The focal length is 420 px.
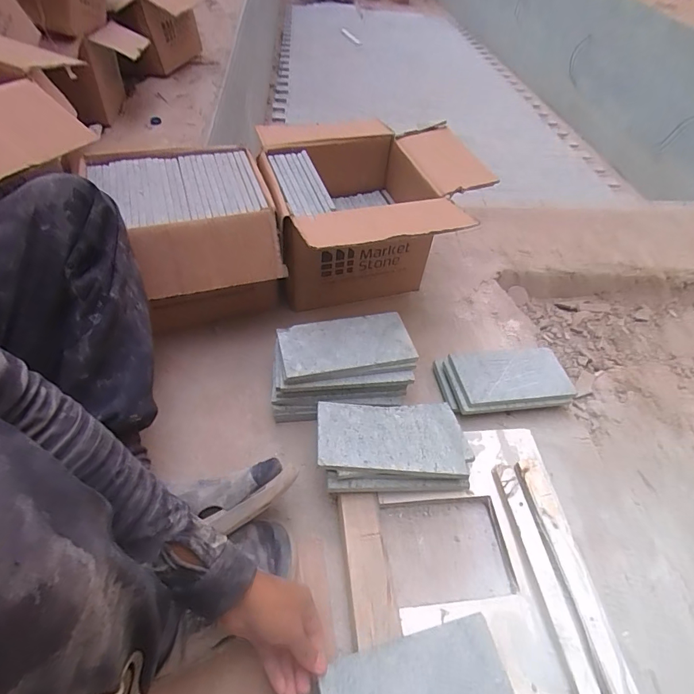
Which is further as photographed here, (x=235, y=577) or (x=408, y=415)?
(x=408, y=415)

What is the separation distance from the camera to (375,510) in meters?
0.571

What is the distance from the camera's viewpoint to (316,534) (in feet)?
1.843

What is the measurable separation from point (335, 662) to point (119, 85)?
1610mm

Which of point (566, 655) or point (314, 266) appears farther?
point (314, 266)

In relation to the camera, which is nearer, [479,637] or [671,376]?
[479,637]

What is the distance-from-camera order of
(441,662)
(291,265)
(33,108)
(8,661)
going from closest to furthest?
(8,661), (441,662), (33,108), (291,265)

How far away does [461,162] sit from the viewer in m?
0.889

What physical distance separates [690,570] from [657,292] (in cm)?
66.5

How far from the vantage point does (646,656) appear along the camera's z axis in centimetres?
50.4

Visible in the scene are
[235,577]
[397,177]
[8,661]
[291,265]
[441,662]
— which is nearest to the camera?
[8,661]

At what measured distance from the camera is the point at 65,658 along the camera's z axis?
0.478ft

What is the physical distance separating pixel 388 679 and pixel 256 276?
0.541 meters

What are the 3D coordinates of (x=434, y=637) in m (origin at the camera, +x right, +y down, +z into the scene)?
(0.097, 0.321, 0.466)

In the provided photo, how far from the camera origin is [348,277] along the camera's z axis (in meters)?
0.791

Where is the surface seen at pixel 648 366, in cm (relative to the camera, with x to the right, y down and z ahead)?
(63.6, 4.1, 89.1)

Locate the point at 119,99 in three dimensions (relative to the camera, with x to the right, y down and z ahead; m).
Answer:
(-0.714, -0.776, 1.324)

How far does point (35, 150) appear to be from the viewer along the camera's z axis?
20.65 inches

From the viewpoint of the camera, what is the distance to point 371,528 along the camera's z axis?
54.5cm

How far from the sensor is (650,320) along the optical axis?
100.6 cm

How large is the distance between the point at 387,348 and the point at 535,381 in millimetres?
268

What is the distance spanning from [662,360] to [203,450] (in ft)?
3.128
